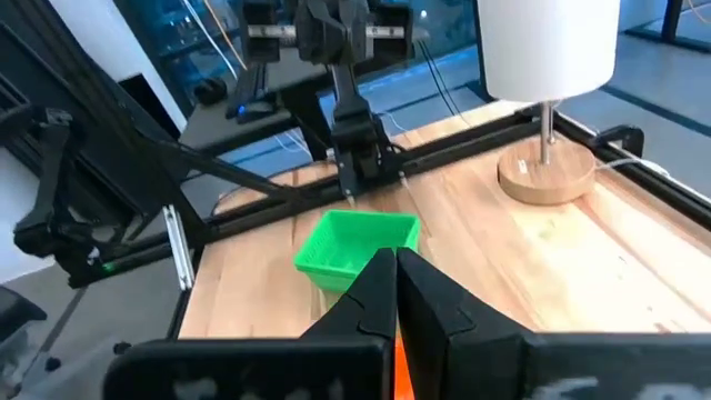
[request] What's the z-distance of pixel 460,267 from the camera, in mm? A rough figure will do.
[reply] 506mm
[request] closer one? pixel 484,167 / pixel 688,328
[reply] pixel 688,328
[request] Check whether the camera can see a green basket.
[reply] yes
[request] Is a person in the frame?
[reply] no
